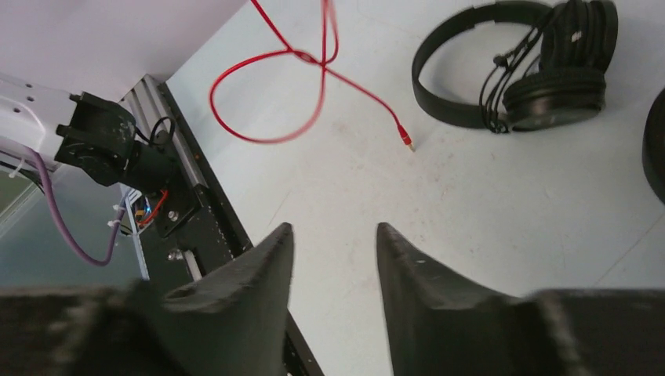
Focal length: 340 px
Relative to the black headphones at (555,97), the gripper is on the left.
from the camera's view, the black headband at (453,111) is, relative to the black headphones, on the left.
